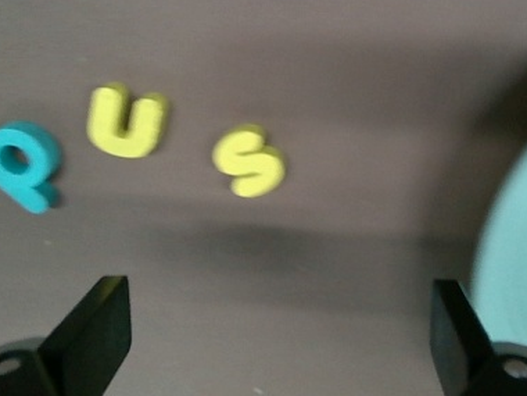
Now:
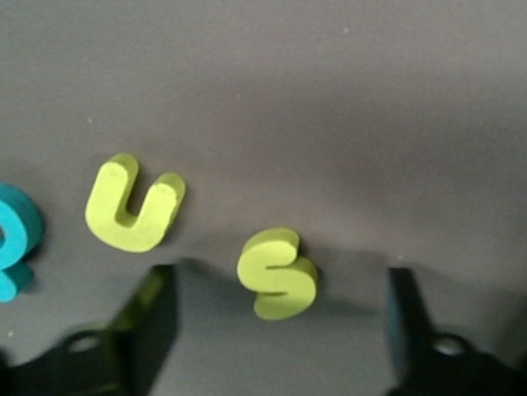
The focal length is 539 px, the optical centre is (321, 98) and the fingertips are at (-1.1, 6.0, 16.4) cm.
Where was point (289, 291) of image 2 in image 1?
[261, 172]
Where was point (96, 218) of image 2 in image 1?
[100, 136]
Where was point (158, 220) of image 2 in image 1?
[151, 129]
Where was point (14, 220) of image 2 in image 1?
[35, 146]
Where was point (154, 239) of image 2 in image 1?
[150, 145]
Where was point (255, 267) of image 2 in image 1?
[229, 155]
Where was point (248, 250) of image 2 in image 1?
[222, 142]
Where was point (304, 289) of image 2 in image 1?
[274, 169]
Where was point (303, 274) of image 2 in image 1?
[271, 157]
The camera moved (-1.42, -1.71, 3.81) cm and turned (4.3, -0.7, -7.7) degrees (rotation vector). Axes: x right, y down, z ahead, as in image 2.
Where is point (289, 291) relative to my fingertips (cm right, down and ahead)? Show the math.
Match in image 1: (261, 172)
Lens distortion: small
Without the rotation = (261, 172) rotated by (-4.3, 0.7, 7.7) degrees = (255, 205)
Disparity in y = 205 - 291 = -86 px
Pixels from centre = 205 - 98 = 107 px
Depth = (focal length * move down - pixels from centre * move ahead) / disparity = (539 * (-1.71) - 107 * 3.81) / (-86) = (-921.69 - 407.67) / (-86) = -1329.36 / (-86) = 15.5 cm
Right of the camera = (x - centre x) * depth / focal length = (289 - 321) * 15.5 / 539 = -0.9 cm
Down from the camera = (y - centre y) * depth / focal length = (291 - 98) * 15.5 / 539 = 5.6 cm
Offset = (right, down, depth) - fingertips = (-0.9, 5.6, 15.5) - (-1.1, 6.0, 16.4) = (0.2, -0.4, -0.9) cm
Between the fingers? yes
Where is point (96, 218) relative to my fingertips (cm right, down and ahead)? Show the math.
Match in image 1: (100, 136)
Lens distortion: small
Without the rotation = (100, 136) rotated by (-4.3, 0.7, 7.7) degrees = (101, 147)
Disparity in y = 147 - 218 = -71 px
Pixels from centre = 147 - 98 = 49 px
Depth = (focal length * move down - pixels from centre * move ahead) / disparity = (539 * (-1.71) - 49 * 3.81) / (-71) = (-921.69 - 186.69) / (-71) = -1108.38 / (-71) = 15.6 cm
Right of the camera = (x - centre x) * depth / focal length = (96 - 321) * 15.6 / 539 = -6.5 cm
Down from the camera = (y - centre y) * depth / focal length = (218 - 98) * 15.6 / 539 = 3.5 cm
Offset = (right, down, depth) - fingertips = (-6.5, 3.5, 15.6) - (-1.1, 6.0, 16.4) = (-5.4, -2.5, -0.8) cm
Between the fingers? no
